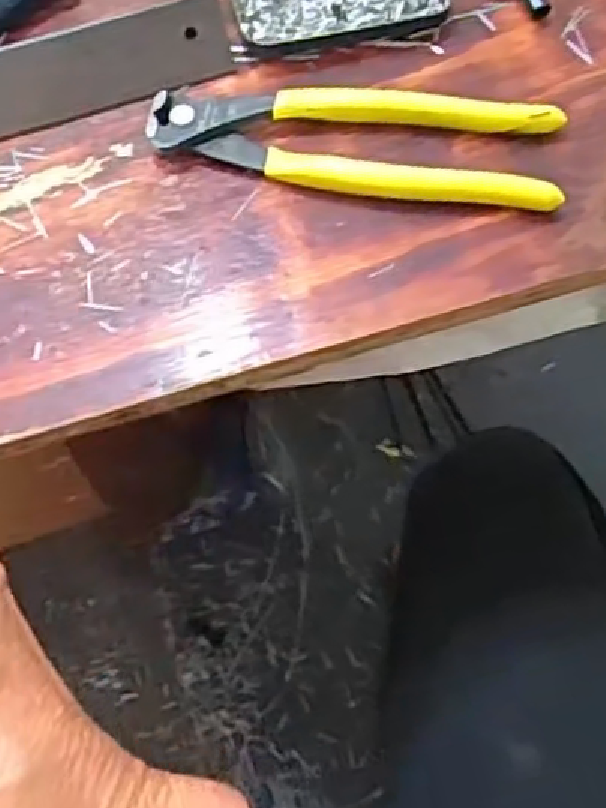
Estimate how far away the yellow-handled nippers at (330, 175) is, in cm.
40.8
